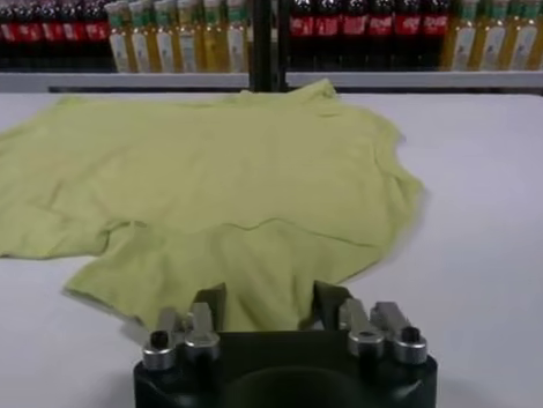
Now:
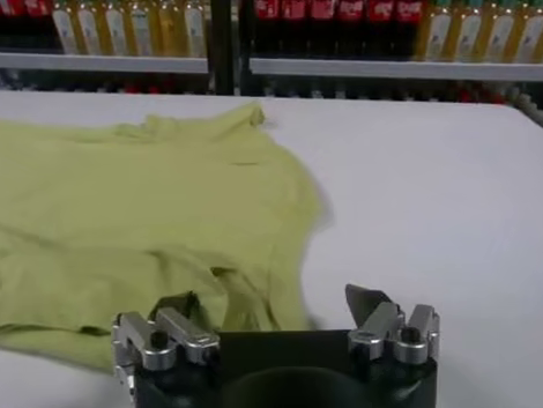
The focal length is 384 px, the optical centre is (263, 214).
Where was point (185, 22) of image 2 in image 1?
[227, 41]
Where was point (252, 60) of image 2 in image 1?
[288, 74]
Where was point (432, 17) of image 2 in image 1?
[457, 30]
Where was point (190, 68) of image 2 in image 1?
[231, 83]
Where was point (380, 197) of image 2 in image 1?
[425, 160]
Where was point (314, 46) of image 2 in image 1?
[346, 60]
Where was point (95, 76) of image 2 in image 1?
hidden
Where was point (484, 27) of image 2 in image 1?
[508, 37]
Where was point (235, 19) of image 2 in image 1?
[274, 35]
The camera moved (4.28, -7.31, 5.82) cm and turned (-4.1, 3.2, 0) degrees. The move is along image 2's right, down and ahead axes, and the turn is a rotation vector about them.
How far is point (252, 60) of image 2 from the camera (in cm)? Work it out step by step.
In image 1: (288, 74)
Lens distortion: small
Without the rotation = (288, 74) rotated by (4.1, -3.2, 0) degrees = (267, 42)
Parallax in y = 42 − 60 = -18 px
Pixels from centre = 42 − 214 = -172 px
Depth = (focal length × move down − pixels from centre × move ahead) ÷ parallax = (384 × (-7.31) − (-172) × 5.82) ÷ (-18) = (-2807.04 − (-1001.04)) ÷ (-18) = -1806 ÷ (-18) = 100.3 cm
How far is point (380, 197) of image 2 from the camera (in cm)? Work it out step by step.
In image 1: (425, 160)
Lens distortion: small
Without the rotation = (425, 160) rotated by (4.1, -3.2, 0) degrees = (402, 133)
Parallax in y = 133 − 197 = -64 px
Pixels from centre = 133 − 214 = -81 px
Depth = (focal length × move down − pixels from centre × move ahead) ÷ parallax = (384 × (-7.31) − (-81) × 5.82) ÷ (-64) = (-2807.04 − (-471.42)) ÷ (-64) = -2335.62 ÷ (-64) = 36.5 cm
